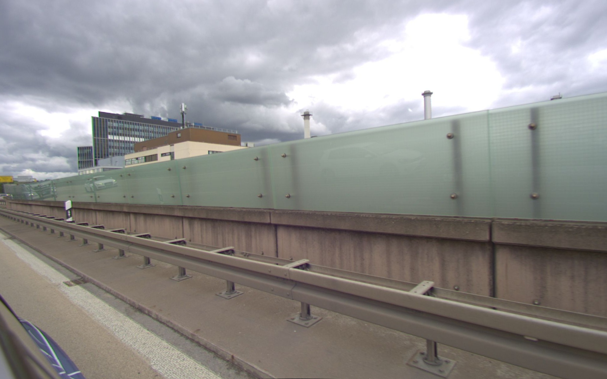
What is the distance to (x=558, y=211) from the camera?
274cm

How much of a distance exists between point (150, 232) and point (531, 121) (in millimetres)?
8045

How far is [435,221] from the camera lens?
3265mm

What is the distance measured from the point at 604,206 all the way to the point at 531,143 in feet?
2.35

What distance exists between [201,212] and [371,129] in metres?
3.85

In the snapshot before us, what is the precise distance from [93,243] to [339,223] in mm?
7904

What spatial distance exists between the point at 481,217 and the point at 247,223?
3.63m

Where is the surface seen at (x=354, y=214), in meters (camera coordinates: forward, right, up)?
(3.86, 0.68, -0.31)

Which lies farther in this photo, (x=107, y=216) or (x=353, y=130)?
(x=107, y=216)

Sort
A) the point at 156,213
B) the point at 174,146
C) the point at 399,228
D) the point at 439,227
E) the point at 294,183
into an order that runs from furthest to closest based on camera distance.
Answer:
1. the point at 174,146
2. the point at 156,213
3. the point at 294,183
4. the point at 399,228
5. the point at 439,227

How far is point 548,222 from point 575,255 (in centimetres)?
33

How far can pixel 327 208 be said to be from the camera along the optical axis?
175 inches

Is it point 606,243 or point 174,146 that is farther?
point 174,146

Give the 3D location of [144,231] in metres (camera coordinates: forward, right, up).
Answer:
(8.42, -4.13, -1.11)

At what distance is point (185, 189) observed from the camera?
6983mm

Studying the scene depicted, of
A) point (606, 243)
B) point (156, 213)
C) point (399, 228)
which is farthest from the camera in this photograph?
point (156, 213)

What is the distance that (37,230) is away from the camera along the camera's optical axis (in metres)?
12.8

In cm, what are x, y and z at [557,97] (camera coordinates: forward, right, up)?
(266, 218, 74)

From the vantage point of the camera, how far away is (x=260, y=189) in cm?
528

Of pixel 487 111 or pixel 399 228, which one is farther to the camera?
pixel 399 228

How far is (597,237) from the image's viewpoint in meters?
2.46

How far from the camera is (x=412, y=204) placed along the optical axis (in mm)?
3554

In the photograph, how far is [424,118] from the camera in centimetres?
337
